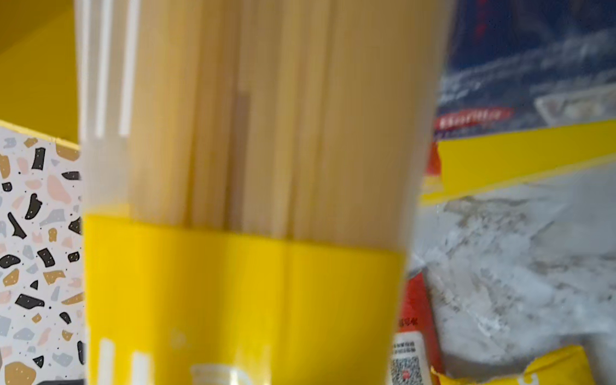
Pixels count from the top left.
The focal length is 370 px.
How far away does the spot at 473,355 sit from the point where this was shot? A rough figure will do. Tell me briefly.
Estimated at 30 cm.
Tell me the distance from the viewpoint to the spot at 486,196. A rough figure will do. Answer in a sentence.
I'd estimate 33 cm.
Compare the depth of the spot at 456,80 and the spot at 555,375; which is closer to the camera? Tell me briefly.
The spot at 456,80.
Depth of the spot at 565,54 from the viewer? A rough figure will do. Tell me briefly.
13 cm, roughly.
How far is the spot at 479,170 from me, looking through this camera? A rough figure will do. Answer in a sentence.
That's 33 cm.
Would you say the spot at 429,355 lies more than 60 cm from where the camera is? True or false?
False
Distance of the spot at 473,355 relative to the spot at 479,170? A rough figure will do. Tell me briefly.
Around 13 cm.
